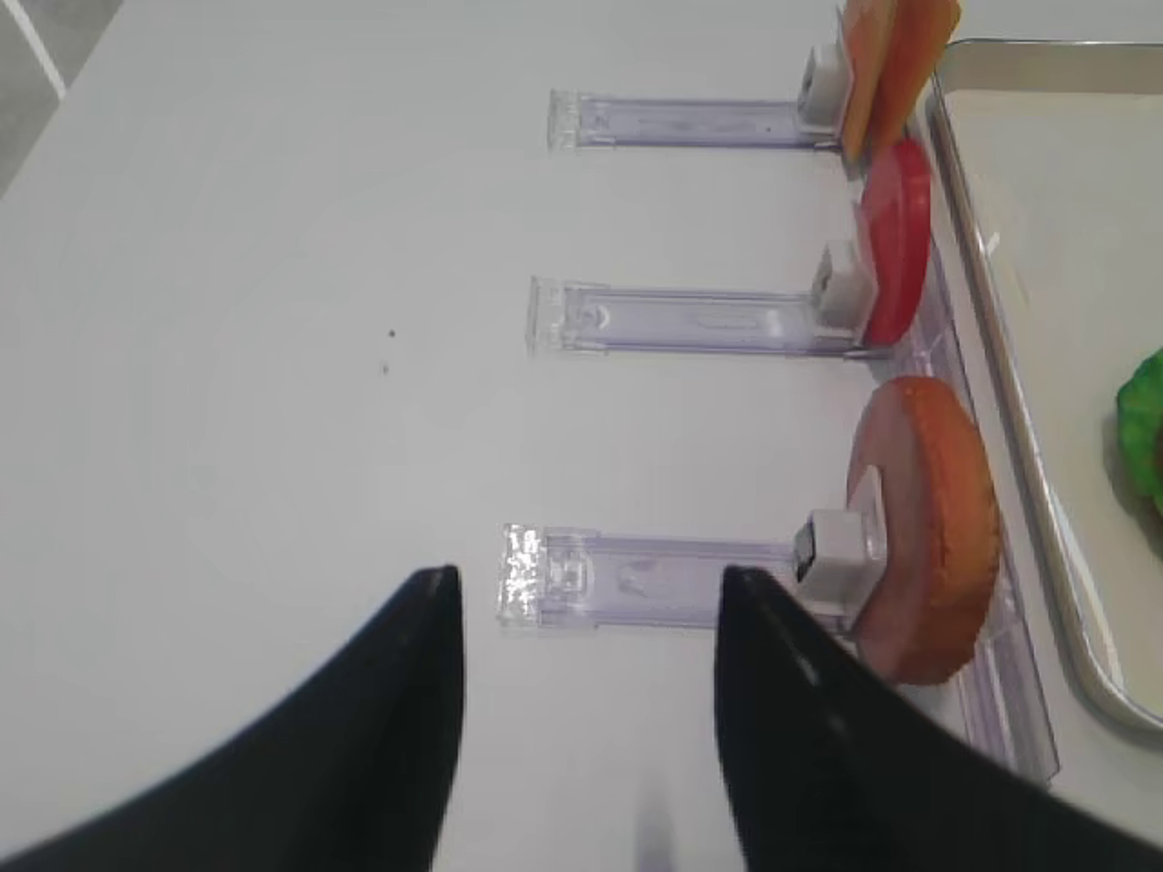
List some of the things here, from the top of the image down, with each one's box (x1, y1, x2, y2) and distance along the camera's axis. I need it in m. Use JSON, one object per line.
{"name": "orange toy bread slice", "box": [865, 0, 961, 158], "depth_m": 0.392}
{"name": "orange toy bread slice", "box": [841, 0, 898, 162], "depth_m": 0.405}
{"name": "white tray", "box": [934, 42, 1163, 730], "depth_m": 0.458}
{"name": "clear plastic rail", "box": [549, 91, 838, 151], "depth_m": 0.484}
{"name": "red toy tomato slice", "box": [860, 140, 930, 347], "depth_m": 0.343}
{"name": "clear plastic rail", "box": [527, 278, 885, 358], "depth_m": 0.406}
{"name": "orange toy bread slice", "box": [847, 376, 1001, 685], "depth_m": 0.248}
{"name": "clear plastic rail", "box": [498, 523, 843, 632], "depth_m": 0.334}

